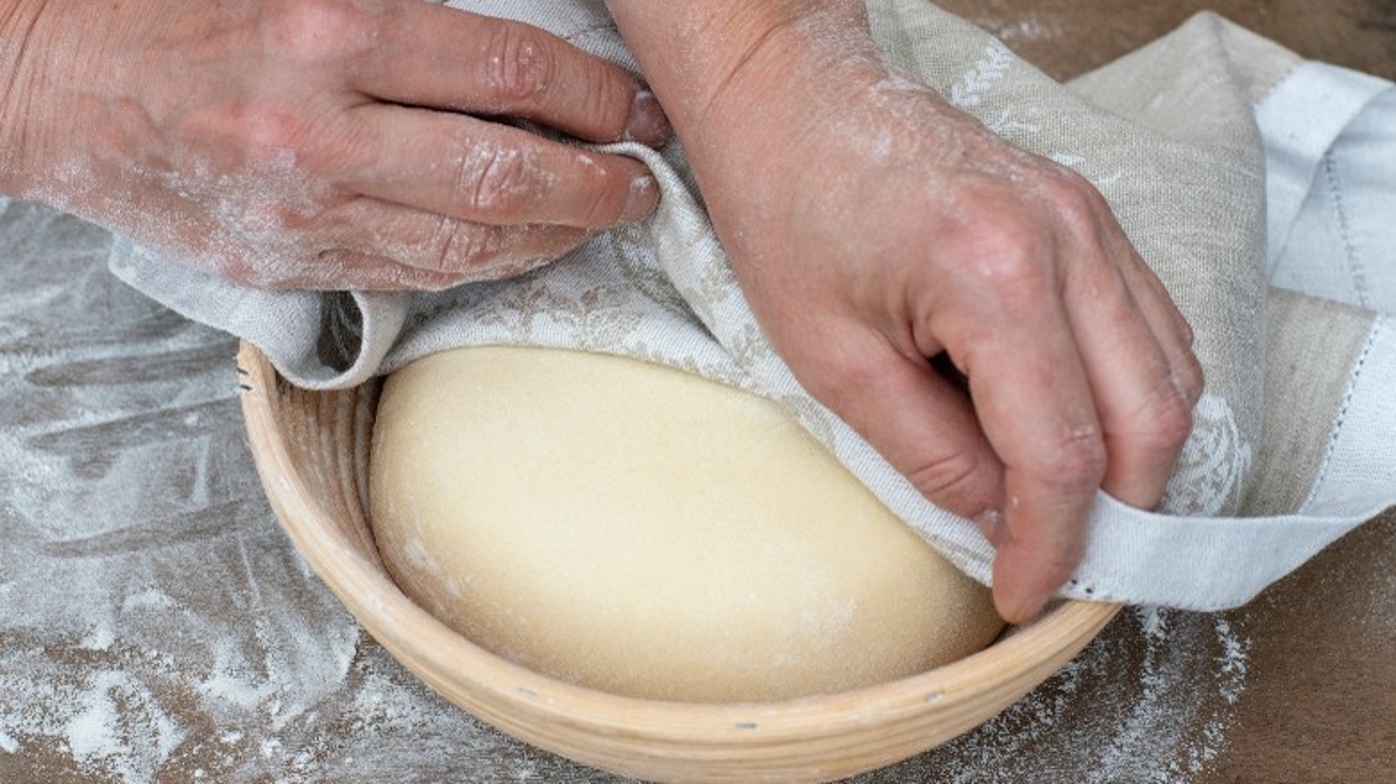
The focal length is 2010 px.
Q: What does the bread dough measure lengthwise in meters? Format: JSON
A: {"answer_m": 0.190}
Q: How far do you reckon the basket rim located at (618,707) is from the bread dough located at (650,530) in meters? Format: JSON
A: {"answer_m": 0.065}
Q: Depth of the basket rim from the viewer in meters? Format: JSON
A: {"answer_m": 0.540}
